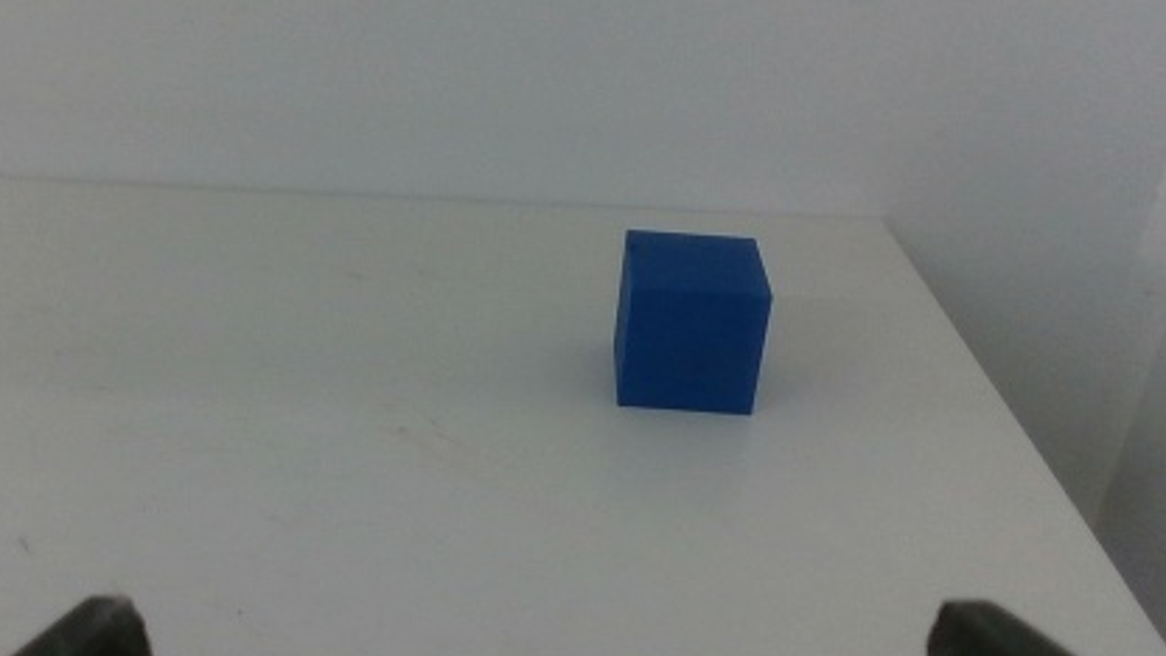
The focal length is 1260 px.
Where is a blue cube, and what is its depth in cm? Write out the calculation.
Position in the image: (693, 320)
Edges: (686, 411), (699, 232)
Span in the image = √((699 − 686)² + (411 − 232)²) = 179 px
Actual span ≈ 7.0 cm
Distance = focal length × actual span ÷ span in the image = 1260 × 7.0 ÷ 179 = 49.3 cm
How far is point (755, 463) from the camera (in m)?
0.442
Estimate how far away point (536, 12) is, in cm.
60.6
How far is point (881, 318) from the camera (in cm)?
54.9
